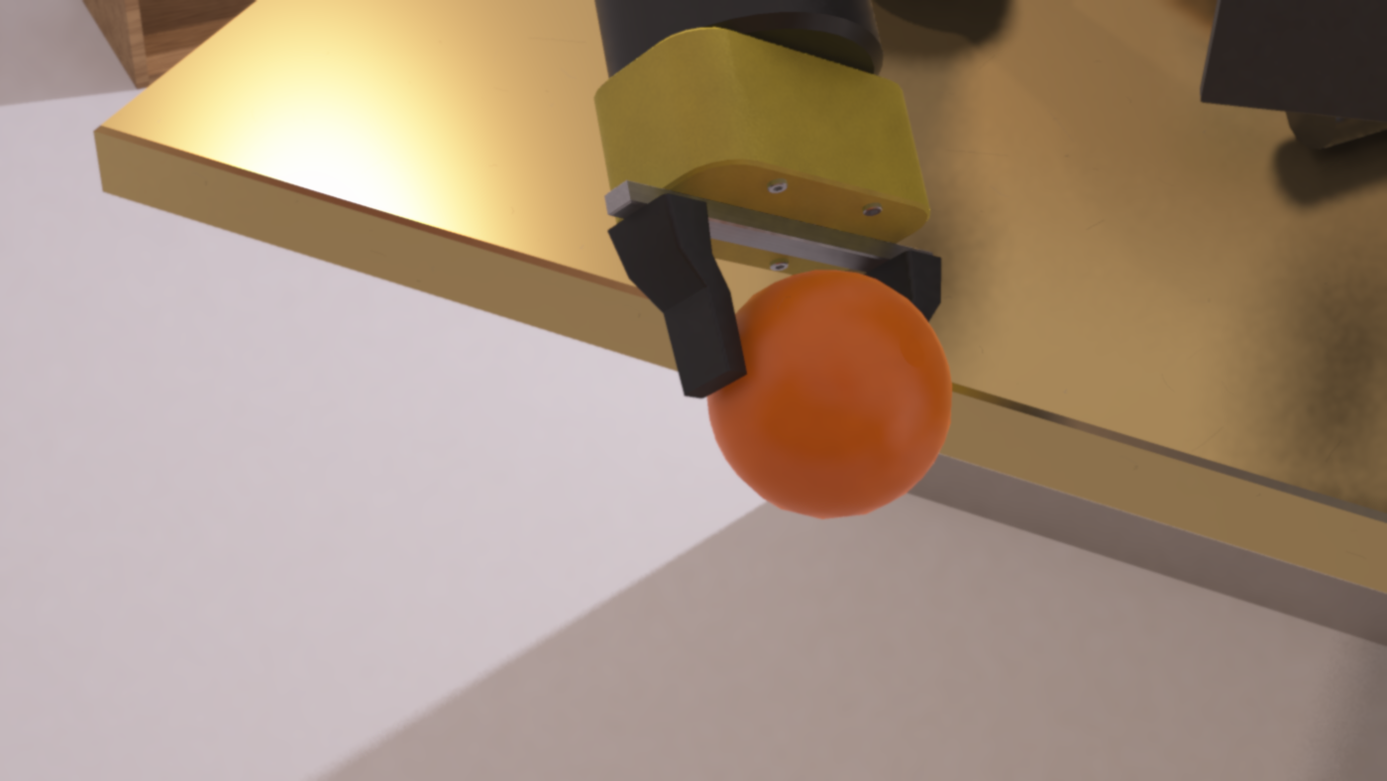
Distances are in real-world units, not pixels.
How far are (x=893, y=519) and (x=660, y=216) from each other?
1.435m

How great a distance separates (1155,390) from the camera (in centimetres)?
71.6

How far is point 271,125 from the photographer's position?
2.681 feet

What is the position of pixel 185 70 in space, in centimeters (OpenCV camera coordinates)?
(-18.8, -11.8, 84.4)

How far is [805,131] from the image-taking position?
56.0cm

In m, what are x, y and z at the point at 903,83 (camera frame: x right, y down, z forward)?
(0.078, -0.115, 0.854)

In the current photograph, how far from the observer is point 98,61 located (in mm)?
2485

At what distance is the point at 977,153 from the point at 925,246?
0.063 meters

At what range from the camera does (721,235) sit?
1.843ft

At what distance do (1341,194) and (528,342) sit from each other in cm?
137.4

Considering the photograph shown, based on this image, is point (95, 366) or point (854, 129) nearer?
point (854, 129)

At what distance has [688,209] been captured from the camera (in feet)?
1.762

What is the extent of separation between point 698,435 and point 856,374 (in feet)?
4.929

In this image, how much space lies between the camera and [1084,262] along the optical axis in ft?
2.521

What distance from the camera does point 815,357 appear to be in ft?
1.731

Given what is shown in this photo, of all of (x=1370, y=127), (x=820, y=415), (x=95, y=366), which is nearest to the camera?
(x=820, y=415)

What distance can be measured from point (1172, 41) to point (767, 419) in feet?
1.369

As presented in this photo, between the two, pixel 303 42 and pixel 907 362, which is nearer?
pixel 907 362

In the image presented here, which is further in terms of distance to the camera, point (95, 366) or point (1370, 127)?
point (95, 366)

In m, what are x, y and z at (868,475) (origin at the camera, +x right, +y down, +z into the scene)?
(0.041, 0.020, 0.534)

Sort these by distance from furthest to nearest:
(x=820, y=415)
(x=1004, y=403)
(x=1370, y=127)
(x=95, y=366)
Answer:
(x=95, y=366), (x=1370, y=127), (x=1004, y=403), (x=820, y=415)

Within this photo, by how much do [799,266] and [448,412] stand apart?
4.790 feet

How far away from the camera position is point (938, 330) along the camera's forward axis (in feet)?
2.415
